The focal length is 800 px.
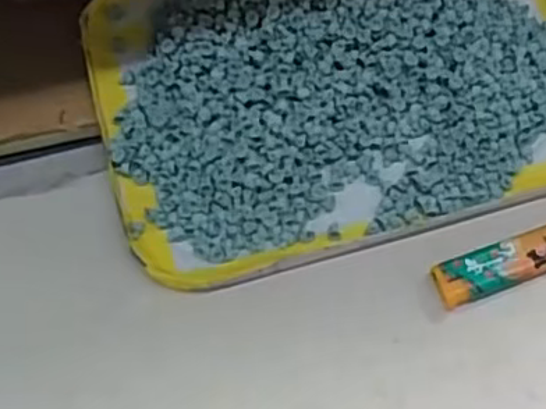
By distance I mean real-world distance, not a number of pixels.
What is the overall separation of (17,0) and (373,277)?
0.29m

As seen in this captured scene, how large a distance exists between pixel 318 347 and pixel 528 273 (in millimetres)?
112

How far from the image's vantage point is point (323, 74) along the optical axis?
450mm

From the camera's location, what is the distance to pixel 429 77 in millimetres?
447

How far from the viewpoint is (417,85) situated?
448 mm

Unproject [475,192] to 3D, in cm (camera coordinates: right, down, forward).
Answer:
(11.0, -0.6, 42.8)

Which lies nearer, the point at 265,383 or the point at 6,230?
the point at 265,383

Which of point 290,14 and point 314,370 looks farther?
point 290,14

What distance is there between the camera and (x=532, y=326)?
1.274ft

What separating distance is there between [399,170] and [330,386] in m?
0.12

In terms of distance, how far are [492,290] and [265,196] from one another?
0.13 meters

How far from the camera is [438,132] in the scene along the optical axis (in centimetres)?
44.1

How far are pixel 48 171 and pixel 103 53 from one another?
76 millimetres

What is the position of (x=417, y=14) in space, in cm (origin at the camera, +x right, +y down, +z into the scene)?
(8.4, -11.1, 45.9)

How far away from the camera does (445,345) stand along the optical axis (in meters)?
0.39

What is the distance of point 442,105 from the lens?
445 mm

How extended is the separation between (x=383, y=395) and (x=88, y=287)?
0.516 feet

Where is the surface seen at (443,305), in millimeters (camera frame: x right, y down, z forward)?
(85, 51, 399)

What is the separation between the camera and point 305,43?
457 millimetres

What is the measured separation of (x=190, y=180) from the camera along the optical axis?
1.415 feet

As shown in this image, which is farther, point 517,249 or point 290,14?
point 290,14
